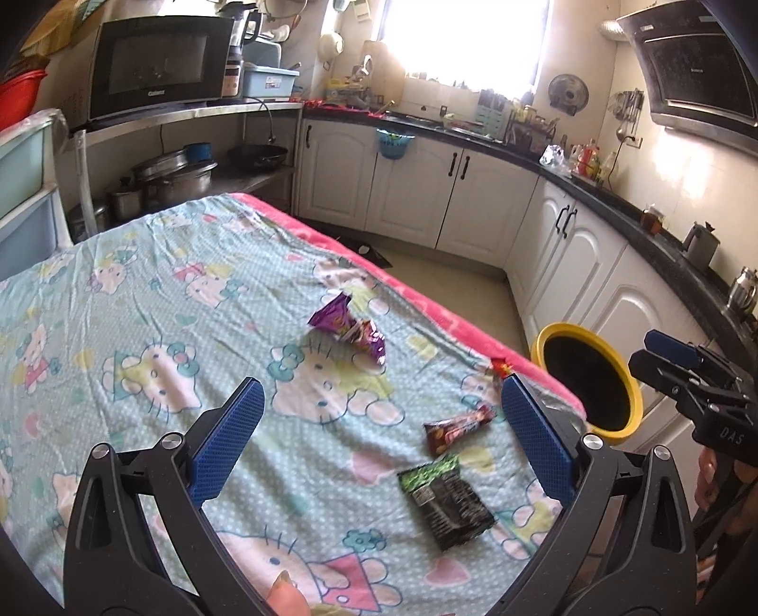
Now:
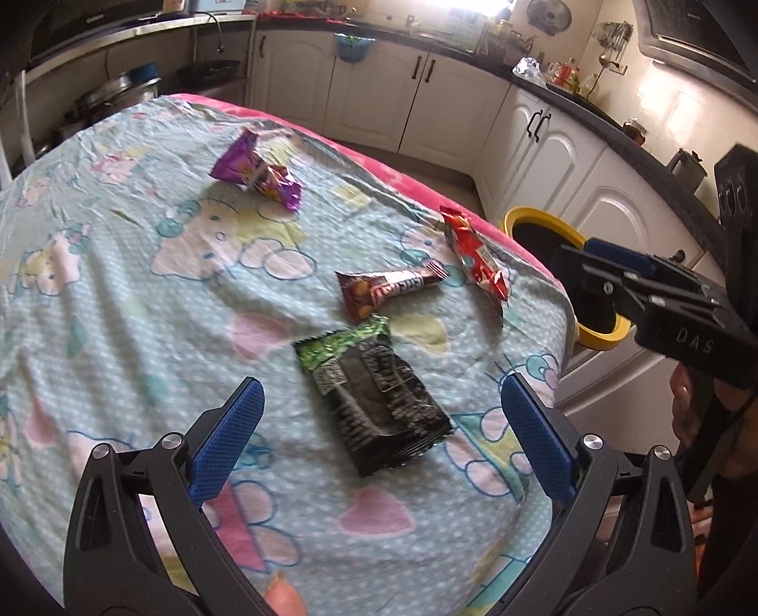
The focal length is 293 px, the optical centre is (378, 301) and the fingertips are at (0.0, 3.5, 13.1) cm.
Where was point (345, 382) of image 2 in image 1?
[434, 499]
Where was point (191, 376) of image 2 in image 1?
[325, 496]
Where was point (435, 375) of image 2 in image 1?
[485, 488]
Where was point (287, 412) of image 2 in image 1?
[394, 516]
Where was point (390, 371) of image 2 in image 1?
[460, 490]
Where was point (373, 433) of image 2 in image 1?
[451, 527]
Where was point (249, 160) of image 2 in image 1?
[343, 318]
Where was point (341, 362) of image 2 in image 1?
[431, 487]
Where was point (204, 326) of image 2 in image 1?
[331, 461]
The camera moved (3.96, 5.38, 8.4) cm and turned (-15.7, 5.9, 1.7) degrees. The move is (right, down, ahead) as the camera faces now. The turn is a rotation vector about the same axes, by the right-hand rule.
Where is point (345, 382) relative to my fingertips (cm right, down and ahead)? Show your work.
In image 1: (434, 499)
Lens distortion: too large to triangulate
Estimated depth: about 13.0 cm
Right of the camera = (x - centre x) * depth / focal length = (345 - 378) * 13.0 / 293 = -1.5 cm
Down from the camera = (y - centre y) * depth / focal length = (382 - 301) * 13.0 / 293 = 3.6 cm
Offset = (right, down, depth) - fingertips = (-1.5, 3.6, 13.0) - (0.0, 3.5, 13.1) = (-1.5, 0.1, -0.1) cm
If I closed now, would that point be between the fingertips? yes
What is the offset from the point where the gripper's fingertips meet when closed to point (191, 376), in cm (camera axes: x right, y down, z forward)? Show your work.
In image 1: (325, 496)
Lens distortion: too large to triangulate
Estimated depth: about 12.2 cm
Right of the camera: about -9.5 cm
Down from the camera: about 3.8 cm
Offset = (right, down, depth) - fingertips = (-9.5, 3.8, 12.2) - (0.0, 3.5, 13.1) = (-9.5, 0.3, -0.9) cm
If I closed now, would that point be between the fingertips? no
